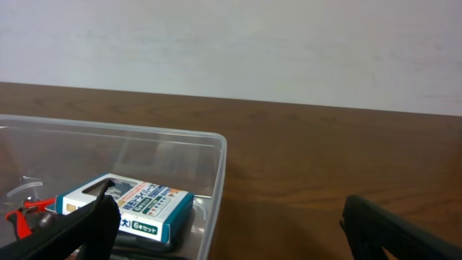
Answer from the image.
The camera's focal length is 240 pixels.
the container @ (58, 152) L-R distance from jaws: Left: 22 centimetres.
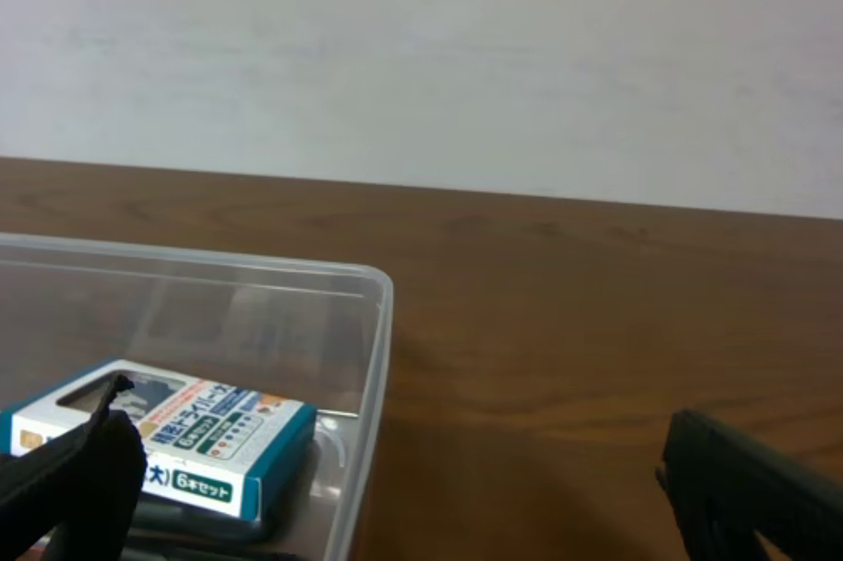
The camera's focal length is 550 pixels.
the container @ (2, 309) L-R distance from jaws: Left: 22 centimetres.
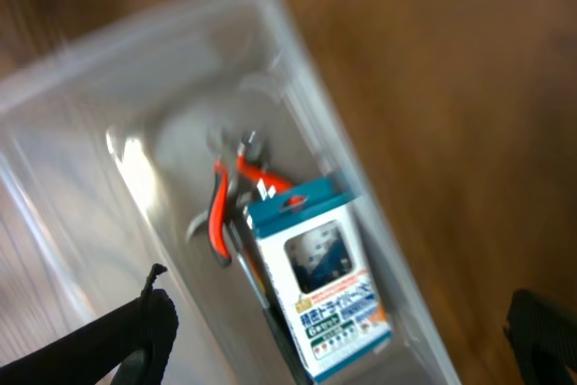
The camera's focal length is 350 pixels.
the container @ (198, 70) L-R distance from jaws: Left: 12 centimetres.
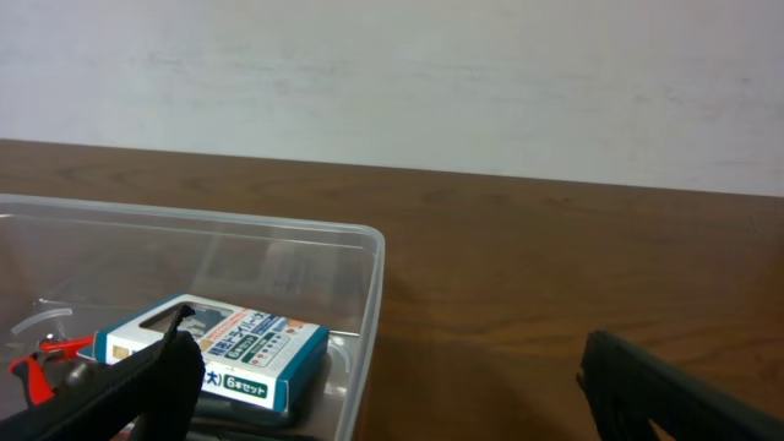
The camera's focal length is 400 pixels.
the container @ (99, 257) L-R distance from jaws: Left: 22 centimetres.
